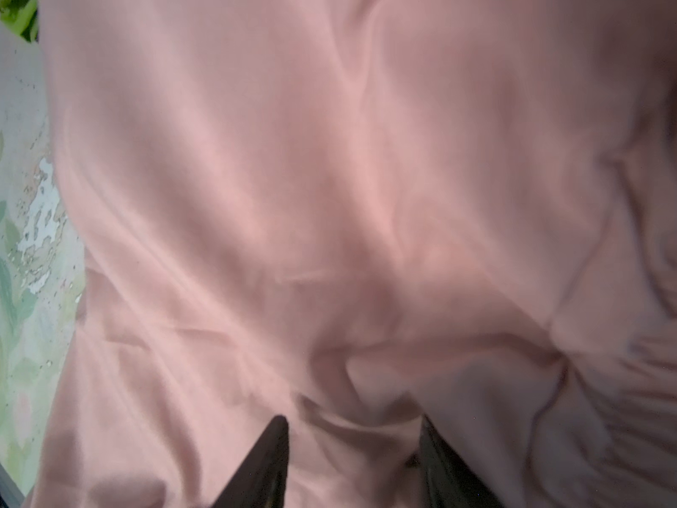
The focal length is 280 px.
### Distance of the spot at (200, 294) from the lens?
Maybe 10.8 centimetres.

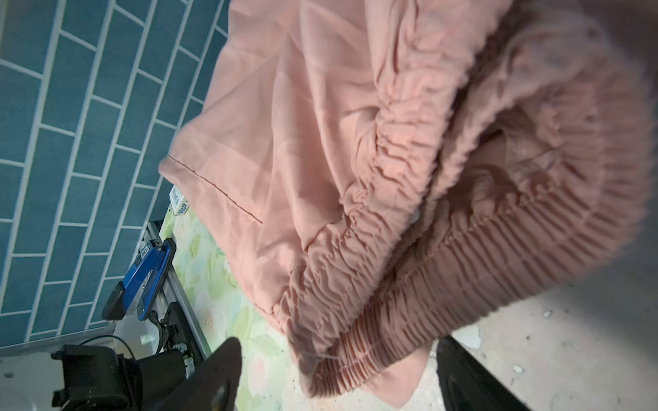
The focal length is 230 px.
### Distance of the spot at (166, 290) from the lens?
Maybe 42.4 centimetres.

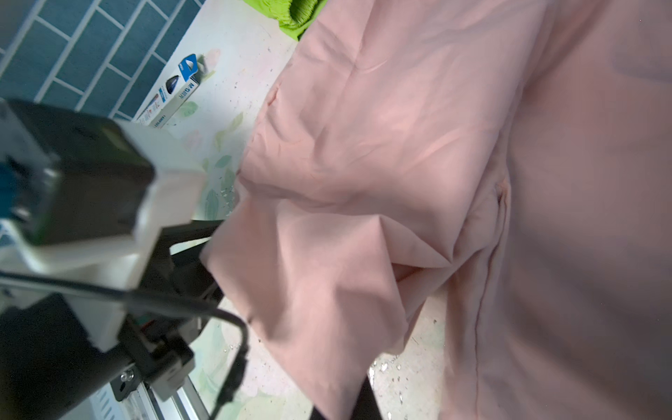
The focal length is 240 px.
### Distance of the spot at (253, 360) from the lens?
Maybe 23.9 centimetres.

